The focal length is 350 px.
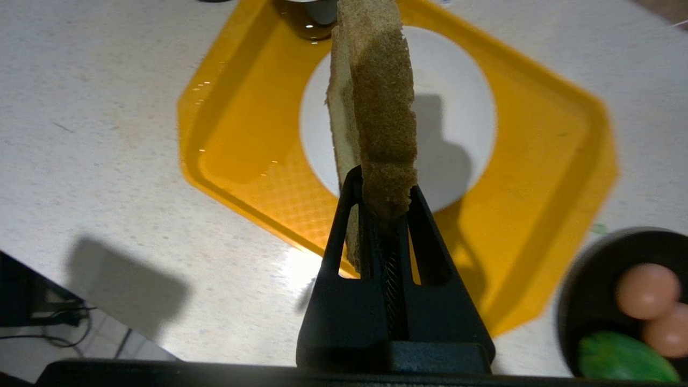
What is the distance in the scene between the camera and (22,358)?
3.607 feet

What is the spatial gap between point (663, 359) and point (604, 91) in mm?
269

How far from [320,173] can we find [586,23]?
33.7cm

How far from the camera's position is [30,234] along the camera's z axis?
0.383m

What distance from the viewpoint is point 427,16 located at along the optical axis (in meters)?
0.378

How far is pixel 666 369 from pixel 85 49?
0.660 metres

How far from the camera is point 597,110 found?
14.26 inches

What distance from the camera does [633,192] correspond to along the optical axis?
37.3 centimetres

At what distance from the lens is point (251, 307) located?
37.6 cm

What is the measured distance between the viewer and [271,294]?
377mm

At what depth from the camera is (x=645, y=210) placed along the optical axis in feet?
1.222

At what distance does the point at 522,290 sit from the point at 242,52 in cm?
37.9

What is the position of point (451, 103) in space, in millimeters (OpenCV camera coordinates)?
(110, -94, 360)

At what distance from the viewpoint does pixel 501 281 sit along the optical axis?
373mm

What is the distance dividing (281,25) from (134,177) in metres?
0.232

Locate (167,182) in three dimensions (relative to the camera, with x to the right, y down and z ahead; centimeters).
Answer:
(-19.6, -1.3, 37.8)

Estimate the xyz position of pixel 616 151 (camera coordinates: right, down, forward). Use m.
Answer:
(0.273, -0.043, 0.348)

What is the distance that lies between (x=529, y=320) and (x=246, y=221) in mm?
309
